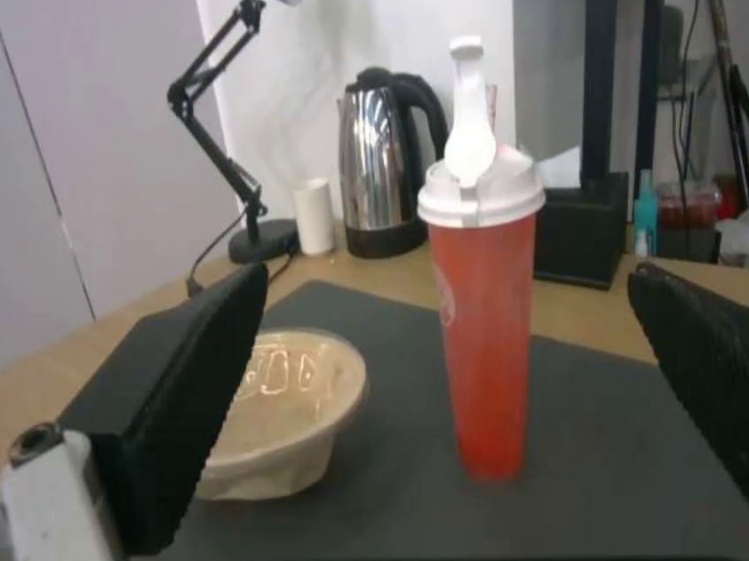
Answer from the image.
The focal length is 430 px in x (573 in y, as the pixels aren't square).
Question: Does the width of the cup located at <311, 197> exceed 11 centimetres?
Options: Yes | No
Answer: No

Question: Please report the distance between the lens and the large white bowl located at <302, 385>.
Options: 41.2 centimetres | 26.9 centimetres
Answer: 41.2 centimetres

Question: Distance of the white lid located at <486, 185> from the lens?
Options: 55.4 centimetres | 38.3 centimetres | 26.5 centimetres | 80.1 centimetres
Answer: 26.5 centimetres

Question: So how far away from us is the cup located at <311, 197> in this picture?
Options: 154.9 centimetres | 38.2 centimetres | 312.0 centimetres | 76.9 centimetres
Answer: 76.9 centimetres

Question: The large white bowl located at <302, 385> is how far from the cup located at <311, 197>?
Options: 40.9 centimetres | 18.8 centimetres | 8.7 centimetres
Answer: 40.9 centimetres

